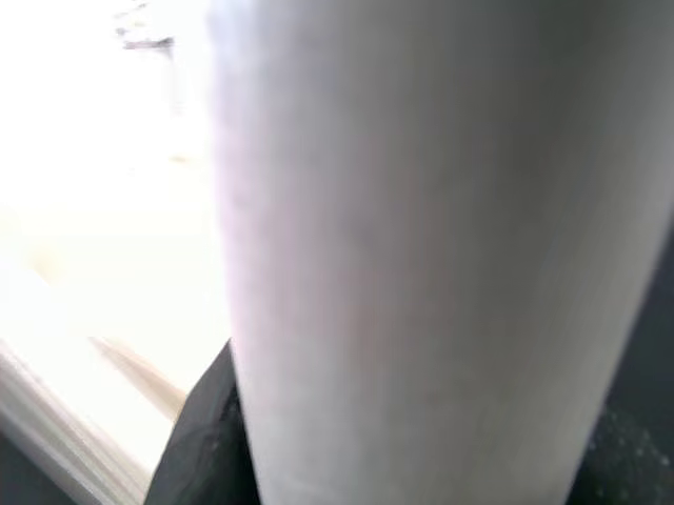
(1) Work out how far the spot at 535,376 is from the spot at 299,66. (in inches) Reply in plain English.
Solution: The spot at 535,376 and the spot at 299,66 are 1.8 in apart.
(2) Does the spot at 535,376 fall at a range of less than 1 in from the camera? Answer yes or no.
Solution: no
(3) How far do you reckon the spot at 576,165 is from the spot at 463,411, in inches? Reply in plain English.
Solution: In the real scene, the spot at 576,165 and the spot at 463,411 are separated by 1.3 in, point to point.
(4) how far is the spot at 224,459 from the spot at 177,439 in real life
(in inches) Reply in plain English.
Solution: The direct distance between the spot at 177,439 and the spot at 224,459 works out to 0.3 in.
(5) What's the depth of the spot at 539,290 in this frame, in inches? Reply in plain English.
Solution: Along the camera's viewing axis, the spot at 539,290 is 1.9 in out.
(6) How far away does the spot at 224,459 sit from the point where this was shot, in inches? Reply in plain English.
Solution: The spot at 224,459 is at a depth of 2.4 in.
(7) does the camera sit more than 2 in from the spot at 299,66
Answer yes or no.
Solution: no
